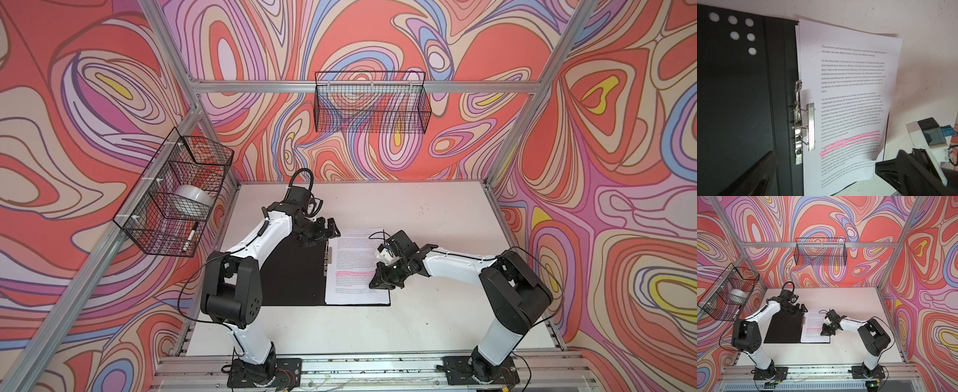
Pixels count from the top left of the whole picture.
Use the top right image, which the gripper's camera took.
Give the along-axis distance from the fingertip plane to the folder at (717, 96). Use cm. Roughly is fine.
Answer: 6
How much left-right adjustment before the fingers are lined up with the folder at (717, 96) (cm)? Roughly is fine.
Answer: left 13
